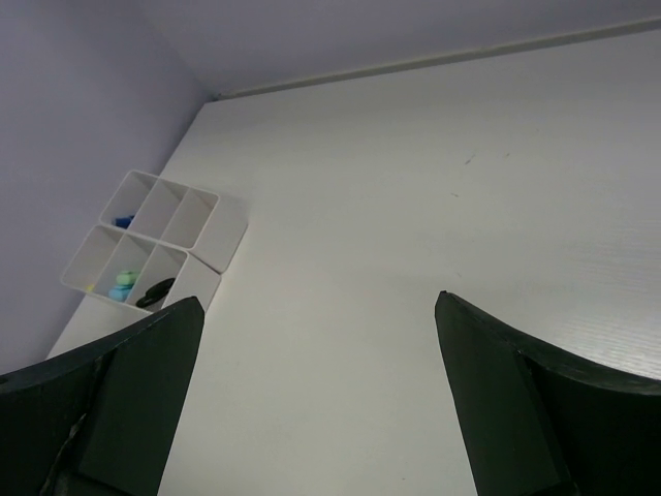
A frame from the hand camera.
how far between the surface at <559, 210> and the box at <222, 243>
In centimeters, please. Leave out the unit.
43.2
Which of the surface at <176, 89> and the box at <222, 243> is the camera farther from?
surface at <176, 89>
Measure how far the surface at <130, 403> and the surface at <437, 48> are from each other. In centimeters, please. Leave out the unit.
70.0
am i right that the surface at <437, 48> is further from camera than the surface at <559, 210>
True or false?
true
